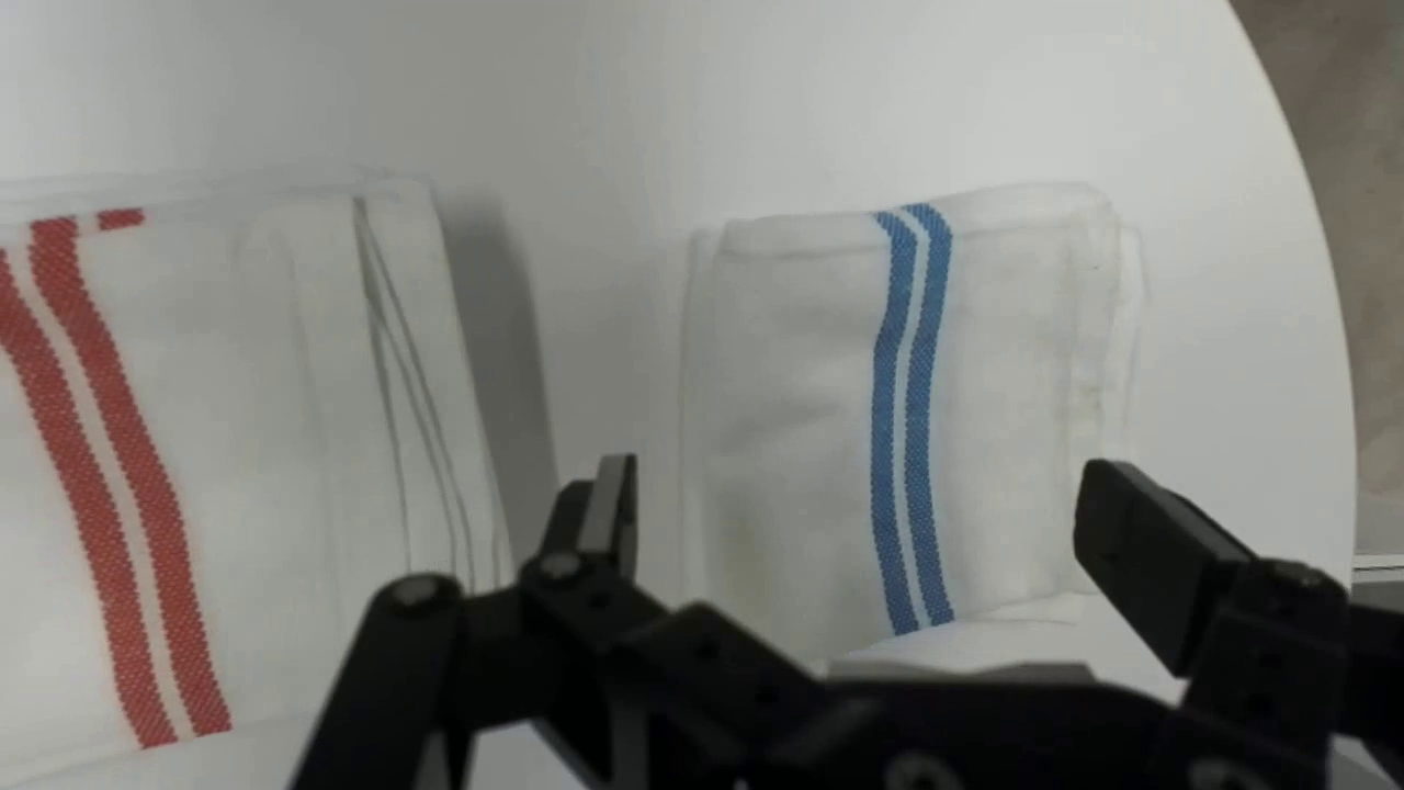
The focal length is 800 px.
the towel near column 908, row 336 depth from viewpoint - 256 mm.
